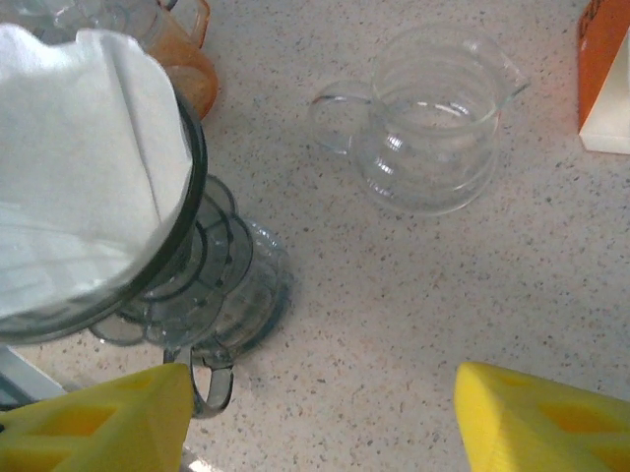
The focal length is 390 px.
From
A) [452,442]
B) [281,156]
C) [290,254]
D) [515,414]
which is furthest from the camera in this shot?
[281,156]

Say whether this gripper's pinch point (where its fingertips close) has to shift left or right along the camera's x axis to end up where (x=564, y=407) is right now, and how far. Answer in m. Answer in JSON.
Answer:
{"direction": "right", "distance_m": 0.044}

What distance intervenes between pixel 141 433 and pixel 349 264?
224 millimetres

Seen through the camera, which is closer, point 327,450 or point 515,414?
point 515,414

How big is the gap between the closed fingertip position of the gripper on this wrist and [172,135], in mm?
87

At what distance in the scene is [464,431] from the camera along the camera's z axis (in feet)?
0.291

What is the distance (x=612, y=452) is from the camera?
5.7 centimetres

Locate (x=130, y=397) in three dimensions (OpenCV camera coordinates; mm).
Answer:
(-35, 30, 72)

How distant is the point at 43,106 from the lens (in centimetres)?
13.2

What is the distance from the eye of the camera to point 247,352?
272 mm

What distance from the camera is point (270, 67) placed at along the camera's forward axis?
360 mm

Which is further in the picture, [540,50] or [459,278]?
[540,50]

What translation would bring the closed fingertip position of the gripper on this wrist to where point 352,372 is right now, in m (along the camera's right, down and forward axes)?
(0.023, 0.055, 0.166)

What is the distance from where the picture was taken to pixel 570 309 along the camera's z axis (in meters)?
0.256

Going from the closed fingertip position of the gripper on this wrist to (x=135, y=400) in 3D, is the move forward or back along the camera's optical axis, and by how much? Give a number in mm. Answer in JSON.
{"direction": "back", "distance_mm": 22}

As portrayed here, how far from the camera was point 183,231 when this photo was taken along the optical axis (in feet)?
0.383

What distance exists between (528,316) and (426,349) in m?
0.072

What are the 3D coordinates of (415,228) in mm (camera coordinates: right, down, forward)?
(74, -8, 288)

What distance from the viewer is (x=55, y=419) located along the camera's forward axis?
0.068m

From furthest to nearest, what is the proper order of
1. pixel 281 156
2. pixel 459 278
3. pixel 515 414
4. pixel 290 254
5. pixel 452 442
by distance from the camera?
pixel 281 156 > pixel 290 254 > pixel 459 278 > pixel 452 442 > pixel 515 414

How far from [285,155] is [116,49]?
0.204 metres

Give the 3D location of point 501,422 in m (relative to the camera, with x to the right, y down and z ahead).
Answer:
(0.034, 0.034, 0.071)

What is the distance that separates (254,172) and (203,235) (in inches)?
5.42

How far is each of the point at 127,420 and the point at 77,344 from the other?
27.3cm

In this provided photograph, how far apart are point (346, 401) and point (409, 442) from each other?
4.5cm

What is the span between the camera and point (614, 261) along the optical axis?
26.2 centimetres

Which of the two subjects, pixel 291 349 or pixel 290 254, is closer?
pixel 291 349
